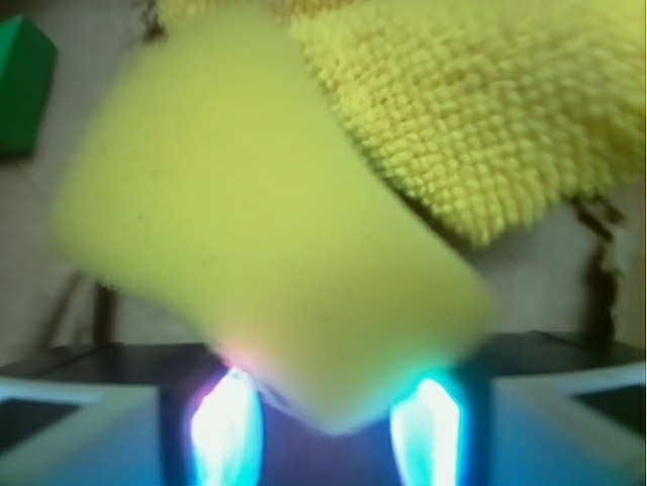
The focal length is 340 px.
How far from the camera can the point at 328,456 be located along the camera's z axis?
6.6cm

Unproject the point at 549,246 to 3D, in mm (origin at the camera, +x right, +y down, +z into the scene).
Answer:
(56, 0, 74)

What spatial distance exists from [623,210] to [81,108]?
136 millimetres

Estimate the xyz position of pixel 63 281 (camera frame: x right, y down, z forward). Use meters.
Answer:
(-0.057, 0.008, 0.074)

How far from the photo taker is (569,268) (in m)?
0.073

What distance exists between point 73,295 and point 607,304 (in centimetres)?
12.3

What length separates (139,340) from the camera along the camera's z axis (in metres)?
0.072

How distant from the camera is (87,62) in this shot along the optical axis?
0.081m

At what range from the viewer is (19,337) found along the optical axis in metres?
0.073

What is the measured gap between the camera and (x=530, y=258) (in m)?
0.074

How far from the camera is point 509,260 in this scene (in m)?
0.074

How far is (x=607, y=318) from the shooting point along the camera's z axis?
0.232ft

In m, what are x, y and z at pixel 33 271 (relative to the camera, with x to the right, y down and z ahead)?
(-0.066, 0.006, 0.075)

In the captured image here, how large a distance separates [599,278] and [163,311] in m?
0.100

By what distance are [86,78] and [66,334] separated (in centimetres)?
6.4

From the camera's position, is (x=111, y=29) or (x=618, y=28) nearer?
(x=618, y=28)

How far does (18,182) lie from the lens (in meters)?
0.078

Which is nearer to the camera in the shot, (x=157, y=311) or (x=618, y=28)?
(x=618, y=28)
